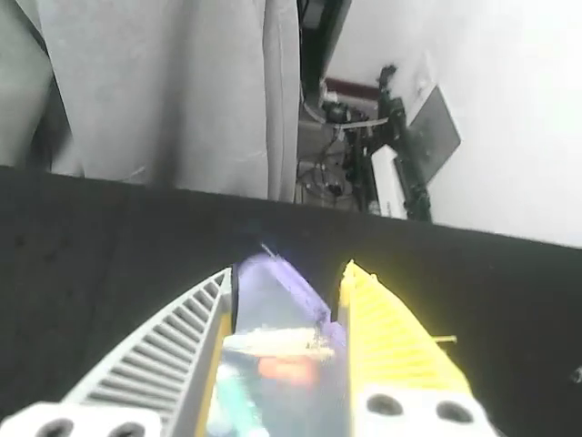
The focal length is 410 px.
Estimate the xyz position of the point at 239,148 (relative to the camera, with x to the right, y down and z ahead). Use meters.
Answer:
(-0.054, -0.082, 0.528)

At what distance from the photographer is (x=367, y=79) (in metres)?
1.715

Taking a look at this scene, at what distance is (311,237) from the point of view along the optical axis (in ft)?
1.614

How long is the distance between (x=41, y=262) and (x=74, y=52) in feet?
0.732

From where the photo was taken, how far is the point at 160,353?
94 mm

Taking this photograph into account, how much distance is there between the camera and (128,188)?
483 mm

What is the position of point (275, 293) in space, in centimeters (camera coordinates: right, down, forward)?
(-0.6, 8.5, 43.6)

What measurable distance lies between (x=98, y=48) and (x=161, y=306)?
27.6 centimetres

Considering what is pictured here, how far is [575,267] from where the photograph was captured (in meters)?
0.543

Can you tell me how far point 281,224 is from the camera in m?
0.494

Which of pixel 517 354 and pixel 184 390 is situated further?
pixel 517 354

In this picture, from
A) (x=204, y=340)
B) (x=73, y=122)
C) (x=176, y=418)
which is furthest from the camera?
(x=73, y=122)

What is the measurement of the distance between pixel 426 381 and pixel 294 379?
1.069 feet

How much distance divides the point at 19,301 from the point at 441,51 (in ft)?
4.973

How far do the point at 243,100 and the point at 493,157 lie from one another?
0.944m

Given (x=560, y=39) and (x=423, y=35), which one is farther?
(x=423, y=35)

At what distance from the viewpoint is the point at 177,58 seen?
0.446 metres

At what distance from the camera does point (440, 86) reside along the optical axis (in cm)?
146.6

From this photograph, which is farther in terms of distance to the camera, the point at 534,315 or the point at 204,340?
the point at 534,315

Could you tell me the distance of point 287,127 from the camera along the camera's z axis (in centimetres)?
52.6

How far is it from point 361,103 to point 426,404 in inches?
72.87

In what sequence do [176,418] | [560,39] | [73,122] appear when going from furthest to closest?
[560,39] → [73,122] → [176,418]

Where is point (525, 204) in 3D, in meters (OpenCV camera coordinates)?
(0.607, -0.022, 1.035)
